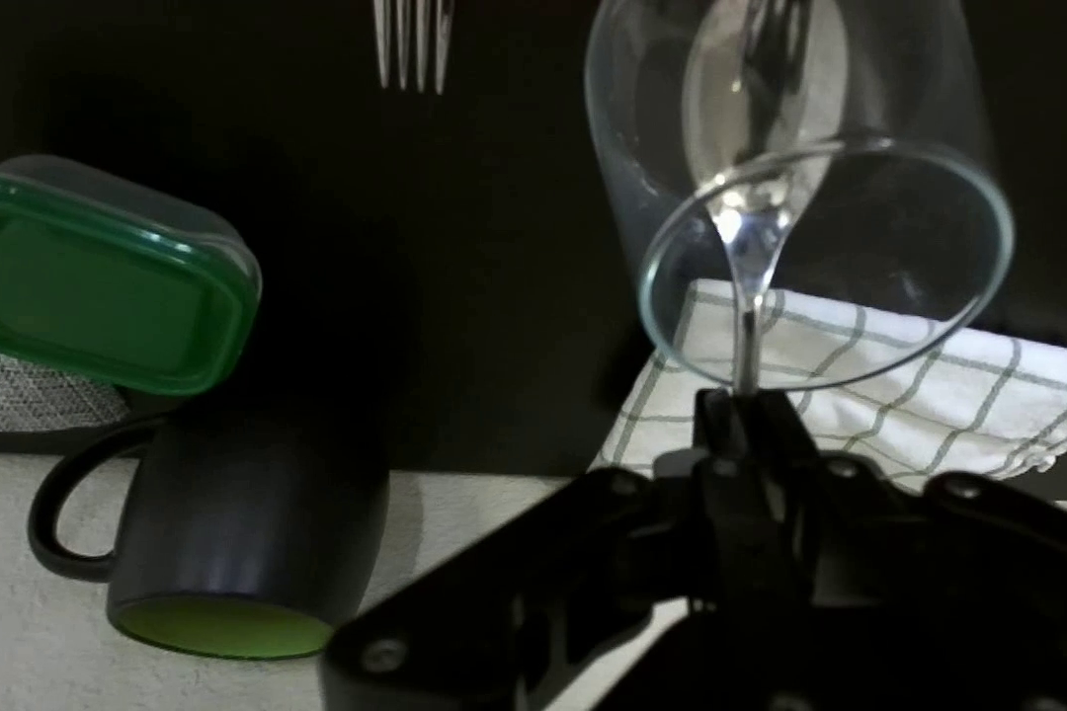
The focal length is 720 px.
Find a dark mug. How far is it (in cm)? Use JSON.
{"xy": [235, 566], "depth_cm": 26.9}
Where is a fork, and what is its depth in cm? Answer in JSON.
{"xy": [380, 38], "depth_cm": 20.6}
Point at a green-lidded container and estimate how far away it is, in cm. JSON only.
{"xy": [113, 270], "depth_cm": 23.4}
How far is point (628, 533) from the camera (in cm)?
11.4
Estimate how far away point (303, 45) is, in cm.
21.1
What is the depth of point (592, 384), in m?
0.35
